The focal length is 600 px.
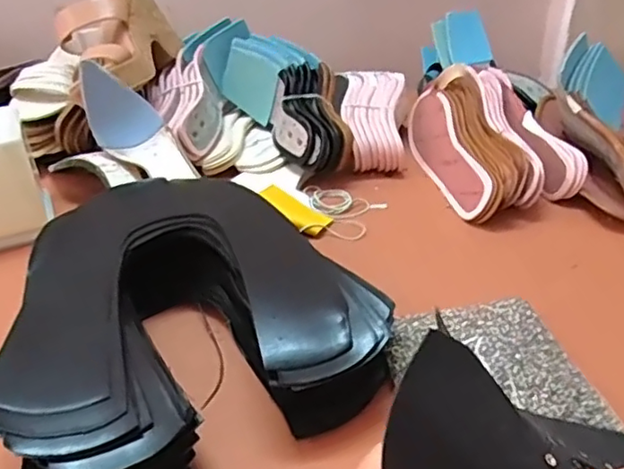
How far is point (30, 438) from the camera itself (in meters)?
0.330

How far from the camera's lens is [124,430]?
0.340m

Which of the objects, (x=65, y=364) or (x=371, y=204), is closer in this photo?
(x=65, y=364)

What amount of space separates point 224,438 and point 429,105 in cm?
50.6

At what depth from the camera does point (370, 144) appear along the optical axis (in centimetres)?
68.5

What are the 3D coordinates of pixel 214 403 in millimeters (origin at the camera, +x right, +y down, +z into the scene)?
(-69, 120, 432)

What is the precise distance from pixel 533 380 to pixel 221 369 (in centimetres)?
22.5

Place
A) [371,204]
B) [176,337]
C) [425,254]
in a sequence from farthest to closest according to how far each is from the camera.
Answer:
[371,204] → [425,254] → [176,337]

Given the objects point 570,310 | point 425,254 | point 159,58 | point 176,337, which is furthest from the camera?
point 159,58

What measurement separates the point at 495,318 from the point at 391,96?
378mm

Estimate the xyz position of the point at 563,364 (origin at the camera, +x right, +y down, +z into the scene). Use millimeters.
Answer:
(182, 94, 436)

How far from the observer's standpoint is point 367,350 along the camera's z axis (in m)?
0.396

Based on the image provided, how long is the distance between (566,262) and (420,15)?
0.523 m

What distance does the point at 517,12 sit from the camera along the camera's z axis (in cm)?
94.0

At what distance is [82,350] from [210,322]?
134 mm

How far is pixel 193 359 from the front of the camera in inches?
18.41

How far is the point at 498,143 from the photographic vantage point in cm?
64.2

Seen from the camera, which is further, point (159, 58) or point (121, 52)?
point (159, 58)

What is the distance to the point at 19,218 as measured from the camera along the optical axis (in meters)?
0.582

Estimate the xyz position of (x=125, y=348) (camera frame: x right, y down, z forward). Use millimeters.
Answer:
(-118, 72, 384)

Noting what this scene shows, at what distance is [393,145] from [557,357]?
32.3 cm

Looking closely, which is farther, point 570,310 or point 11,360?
point 570,310

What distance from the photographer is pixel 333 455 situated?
0.388 metres
